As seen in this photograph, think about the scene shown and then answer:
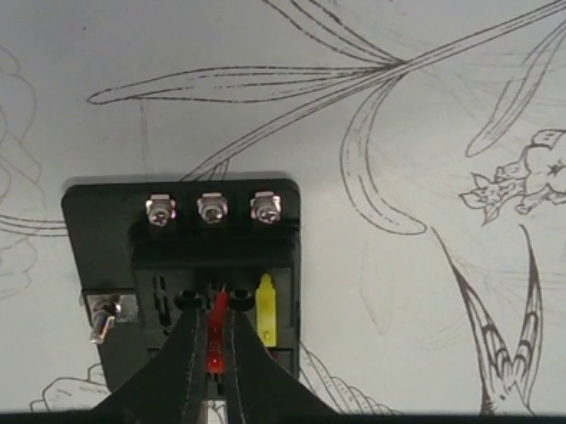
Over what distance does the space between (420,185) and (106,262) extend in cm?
9.6

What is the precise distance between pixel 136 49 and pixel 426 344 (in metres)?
0.13

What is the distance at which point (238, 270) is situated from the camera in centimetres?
15.6

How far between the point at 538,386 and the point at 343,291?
3.30 inches

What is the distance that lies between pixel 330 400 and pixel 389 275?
0.195ft

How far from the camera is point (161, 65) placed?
0.481ft

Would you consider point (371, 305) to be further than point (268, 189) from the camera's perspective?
Yes

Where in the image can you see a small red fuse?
(218,338)

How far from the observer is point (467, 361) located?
20.0cm

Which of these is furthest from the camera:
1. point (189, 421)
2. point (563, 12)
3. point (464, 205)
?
point (464, 205)

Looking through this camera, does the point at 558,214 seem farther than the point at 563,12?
Yes

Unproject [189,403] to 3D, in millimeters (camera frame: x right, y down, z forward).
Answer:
(-14, 29, 82)

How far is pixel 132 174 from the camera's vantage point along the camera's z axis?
0.529 ft

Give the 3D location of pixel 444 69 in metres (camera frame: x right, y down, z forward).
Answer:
(0.041, -0.036, 0.150)

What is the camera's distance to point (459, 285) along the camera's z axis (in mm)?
184

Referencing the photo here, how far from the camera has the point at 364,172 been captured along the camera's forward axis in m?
0.16

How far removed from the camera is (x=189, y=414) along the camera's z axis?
0.08 meters

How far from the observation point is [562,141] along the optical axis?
161 mm
